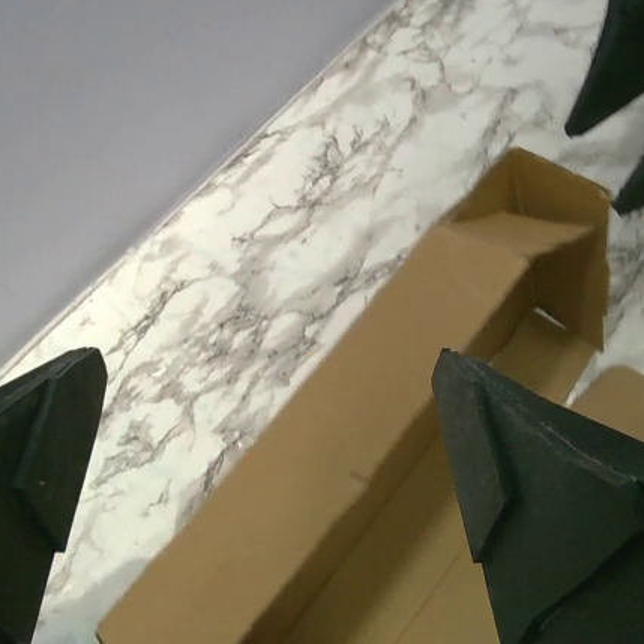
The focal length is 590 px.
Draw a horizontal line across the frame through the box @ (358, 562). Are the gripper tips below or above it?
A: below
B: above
B: above

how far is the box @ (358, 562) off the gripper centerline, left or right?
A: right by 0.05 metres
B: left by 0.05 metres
A: right by 0.05 metres

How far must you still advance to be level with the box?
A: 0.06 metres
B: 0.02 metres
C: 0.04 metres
C: 0.04 metres

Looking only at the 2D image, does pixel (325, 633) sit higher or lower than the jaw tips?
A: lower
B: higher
A: lower

